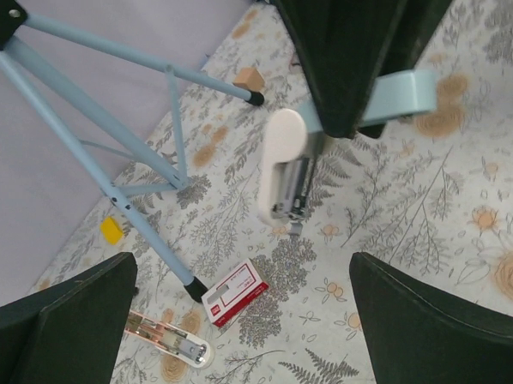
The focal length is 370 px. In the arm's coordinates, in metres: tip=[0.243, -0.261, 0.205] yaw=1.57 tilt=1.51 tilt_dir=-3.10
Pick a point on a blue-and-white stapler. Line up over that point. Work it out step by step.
Blue-and-white stapler: pixel (288, 163)
Where the gripper would land: (383, 360)
Offset right in the picture ≈ 0.017 m, after correcting for the viewing angle (in raw pixels, the point is left of the landing spot)
Offset up in the picture ≈ 0.052 m
Picture right, in the arm's axes = (cos(yaw), sin(yaw)) = (cos(1.57), sin(1.57)) = (0.001, 1.000)
Picture up, in the arm's axes = (-sin(yaw), cos(yaw)) = (-1.000, 0.001)
Move = offset right * picture right + offset up * picture up = 0.017 * (0.001, 1.000) + 0.052 * (-1.000, 0.001) = (-0.052, 0.017) m
Goal = tip + move = (0.243, -0.261) + (-0.052, 0.017) = (0.191, -0.244) m
Distance to move = sqrt((-0.052)^2 + 0.017^2) = 0.055 m
Lined up before moving (within 0.02 m)? 0.055 >= 0.02, so no
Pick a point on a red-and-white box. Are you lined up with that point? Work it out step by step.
Red-and-white box: pixel (236, 293)
Where the gripper would land: (383, 360)
Offset right in the picture ≈ -0.127 m
Offset up in the picture ≈ 0.077 m
Picture right, in the arm's axes = (cos(yaw), sin(yaw)) = (cos(1.57), sin(1.57)) = (0.001, 1.000)
Picture up, in the arm's axes = (-sin(yaw), cos(yaw)) = (-1.000, 0.001)
Move = offset right * picture right + offset up * picture up = -0.127 * (0.001, 1.000) + 0.077 * (-1.000, 0.001) = (-0.077, -0.127) m
Goal = tip + move = (0.243, -0.261) + (-0.077, -0.127) = (0.166, -0.388) m
Distance to move = sqrt((-0.077)^2 + (-0.127)^2) = 0.149 m
Lined up (within 0.02 m)? 0.149 >= 0.02, so no
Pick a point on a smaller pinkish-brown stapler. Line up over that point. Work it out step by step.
Smaller pinkish-brown stapler: pixel (172, 339)
Where the gripper would land: (383, 360)
Offset right in the picture ≈ -0.200 m
Offset up in the picture ≈ 0.041 m
Picture right, in the arm's axes = (cos(yaw), sin(yaw)) = (cos(1.57), sin(1.57)) = (0.001, 1.000)
Picture up, in the arm's axes = (-sin(yaw), cos(yaw)) = (-1.000, 0.001)
Move = offset right * picture right + offset up * picture up = -0.200 * (0.001, 1.000) + 0.041 * (-1.000, 0.001) = (-0.041, -0.200) m
Goal = tip + move = (0.243, -0.261) + (-0.041, -0.200) = (0.202, -0.461) m
Distance to move = sqrt((-0.041)^2 + (-0.200)^2) = 0.204 m
Lined up before moving (within 0.02 m)? 0.204 >= 0.02, so no
